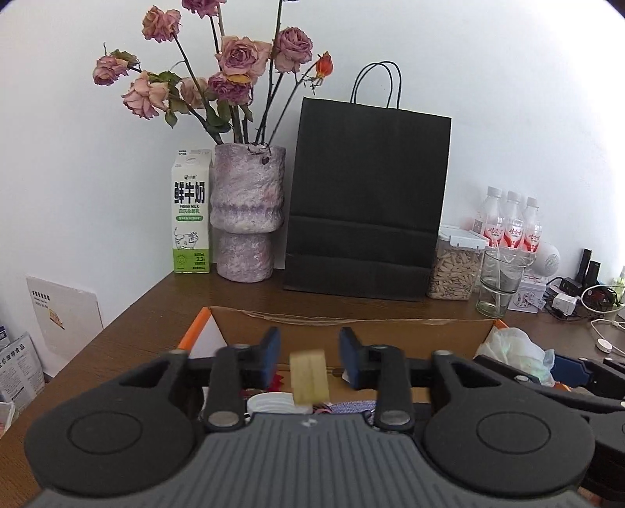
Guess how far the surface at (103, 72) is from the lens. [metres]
0.315
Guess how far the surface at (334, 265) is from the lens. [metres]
0.493
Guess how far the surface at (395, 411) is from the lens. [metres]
0.061
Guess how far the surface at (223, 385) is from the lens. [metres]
0.072
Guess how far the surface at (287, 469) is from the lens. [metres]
0.043
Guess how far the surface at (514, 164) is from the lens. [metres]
0.515
